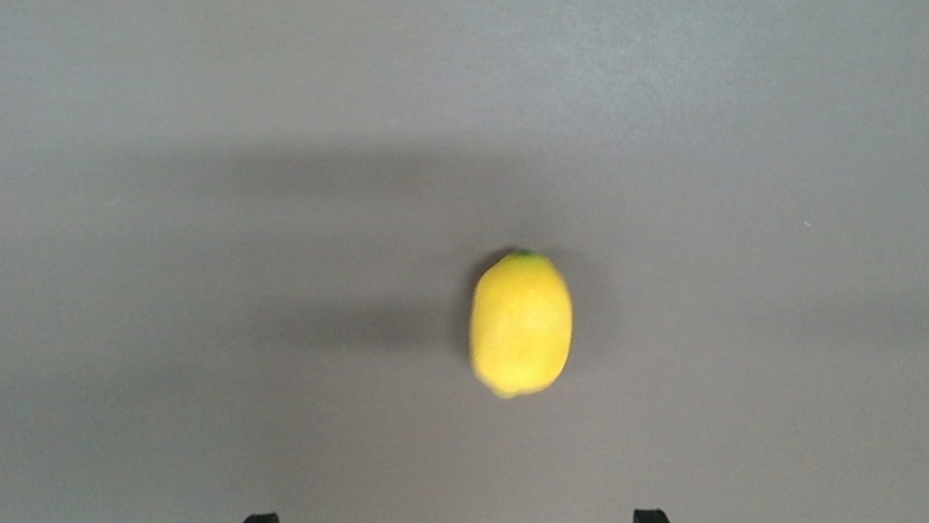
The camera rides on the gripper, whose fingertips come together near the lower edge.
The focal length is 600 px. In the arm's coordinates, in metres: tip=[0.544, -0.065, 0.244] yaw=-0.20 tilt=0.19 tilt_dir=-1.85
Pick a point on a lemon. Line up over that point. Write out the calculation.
Lemon: at (522, 307)
Spot straight below the gripper: (479, 301)
Gap right in the image ≈ 0.025 m
Gap up in the image ≈ 0.000 m
Image right, in the arm's axes = (cos(yaw), sin(yaw)) = (cos(-0.20), sin(-0.20)) = (0.980, -0.199)
Image up, in the arm's axes = (-sin(yaw), cos(yaw)) = (0.199, 0.980)
Move = gap right × image right + gap up × image up = 0.025 × (0.980, -0.199) + 0.000 × (0.199, 0.980) = (0.025, -0.005) m
Goal = tip + move = (0.544, -0.065) + (0.025, -0.005) = (0.569, -0.070) m
Distance to move = √(0.025² + (-0.005)²) = 0.025 m
Already lined up (within 0.02 m)? 0.025 ≥ 0.02, so no
